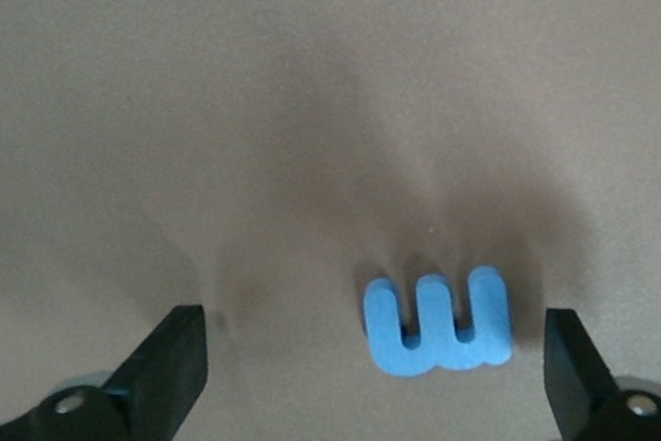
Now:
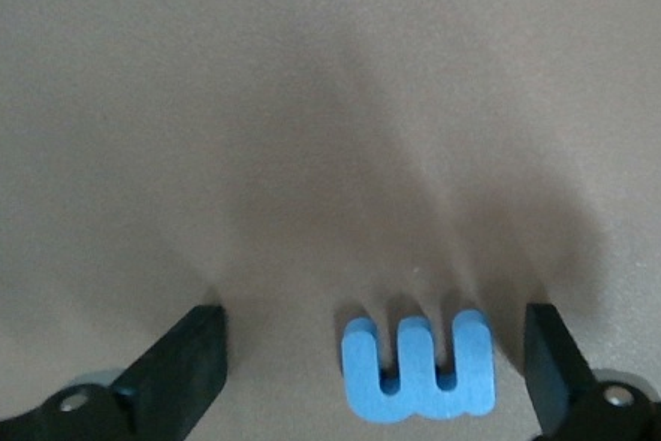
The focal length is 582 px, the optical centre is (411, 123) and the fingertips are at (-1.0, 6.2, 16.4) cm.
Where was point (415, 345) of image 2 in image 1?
[434, 301]
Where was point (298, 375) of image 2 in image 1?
[323, 336]
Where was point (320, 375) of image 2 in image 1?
[345, 335]
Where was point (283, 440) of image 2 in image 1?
[312, 399]
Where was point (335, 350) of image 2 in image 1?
[358, 310]
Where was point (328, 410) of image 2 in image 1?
[353, 368]
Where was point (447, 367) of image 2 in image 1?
[465, 320]
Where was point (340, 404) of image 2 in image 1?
[364, 362]
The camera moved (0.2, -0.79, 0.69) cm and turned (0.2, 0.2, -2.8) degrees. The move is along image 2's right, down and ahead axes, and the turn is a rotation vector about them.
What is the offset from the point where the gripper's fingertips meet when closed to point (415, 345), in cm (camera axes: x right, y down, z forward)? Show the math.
Same point in image 1: (434, 301)
Lens distortion: small
Without the rotation = (434, 301) rotated by (-0.2, -0.2, 2.8) degrees = (423, 304)
Shift in y = 304 − 345 = -41 px
Pixels from centre = 304 − 123 = 181 px
Depth = (focal length × move down − pixels from centre × move ahead) ÷ shift = (582 × (-0.79) − 181 × 0.69) ÷ (-41) = (-459.78 − 124.89) ÷ (-41) = -584.67 ÷ (-41) = 14.3 cm
Right of the camera = (x − centre x) × depth ÷ focal length = (415 − 411) × 14.3 ÷ 582 = 0.1 cm
Down from the camera = (y − centre y) × depth ÷ focal length = (345 − 123) × 14.3 ÷ 582 = 5.5 cm
Offset = (right, down, depth) − fingertips = (0.1, 5.5, 14.3) − (-1.0, 6.2, 16.4) = (1.1, -0.7, -2.1) cm
Is that point where the fingertips would close? yes
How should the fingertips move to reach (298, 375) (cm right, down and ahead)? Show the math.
Same point in image 1: (323, 336)
Lens distortion: small
Without the rotation = (323, 336) rotated by (-0.2, -0.2, 2.8) degrees = (310, 334)
Shift in y = 334 − 375 = -41 px
Pixels from centre = 334 − 123 = 211 px
Depth = (focal length × move down − pixels from centre × move ahead) ÷ shift = (582 × (-0.79) − 211 × 0.69) ÷ (-41) = (-459.78 − 145.59) ÷ (-41) = -605.37 ÷ (-41) = 14.8 cm
Right of the camera = (x − centre x) × depth ÷ focal length = (298 − 411) × 14.8 ÷ 582 = -2.9 cm
Down from the camera = (y − centre y) × depth ÷ focal length = (375 − 123) × 14.8 ÷ 582 = 6.4 cm
Offset = (right, down, depth) − fingertips = (-2.9, 6.4, 14.8) − (-1.0, 6.2, 16.4) = (-1.9, 0.2, -1.6) cm
Is that point where the fingertips would close? yes
